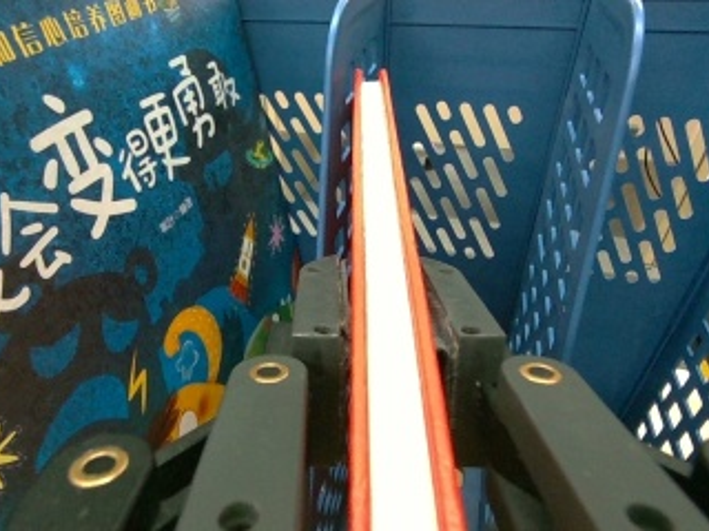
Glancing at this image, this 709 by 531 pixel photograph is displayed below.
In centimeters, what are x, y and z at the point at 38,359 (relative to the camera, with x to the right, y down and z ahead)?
(-8.3, 2.5, 12.2)

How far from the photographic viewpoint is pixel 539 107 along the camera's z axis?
21.6 cm

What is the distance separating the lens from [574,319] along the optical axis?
0.485 feet

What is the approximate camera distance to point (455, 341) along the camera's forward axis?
0.260 feet

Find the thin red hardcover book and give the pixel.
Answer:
(386, 222)

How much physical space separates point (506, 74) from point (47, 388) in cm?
20.7

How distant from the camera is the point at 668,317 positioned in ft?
0.854

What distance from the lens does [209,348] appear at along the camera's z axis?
0.201 metres

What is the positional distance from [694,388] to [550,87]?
0.160 m

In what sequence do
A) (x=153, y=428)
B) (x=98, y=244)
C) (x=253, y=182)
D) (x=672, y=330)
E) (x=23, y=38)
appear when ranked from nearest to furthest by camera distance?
(x=23, y=38) → (x=98, y=244) → (x=153, y=428) → (x=253, y=182) → (x=672, y=330)

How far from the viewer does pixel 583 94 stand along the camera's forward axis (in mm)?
175

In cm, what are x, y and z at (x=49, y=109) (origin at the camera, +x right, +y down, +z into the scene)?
(-8.1, -4.2, 12.4)

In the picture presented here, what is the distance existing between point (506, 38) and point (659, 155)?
85 millimetres

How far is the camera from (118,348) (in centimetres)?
15.0

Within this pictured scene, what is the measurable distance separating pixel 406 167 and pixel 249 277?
0.320 ft

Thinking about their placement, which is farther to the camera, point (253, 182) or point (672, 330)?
point (672, 330)

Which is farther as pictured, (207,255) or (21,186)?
(207,255)

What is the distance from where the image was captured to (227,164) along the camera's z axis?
0.212 meters

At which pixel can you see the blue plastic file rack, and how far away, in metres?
(574, 167), 0.174 metres
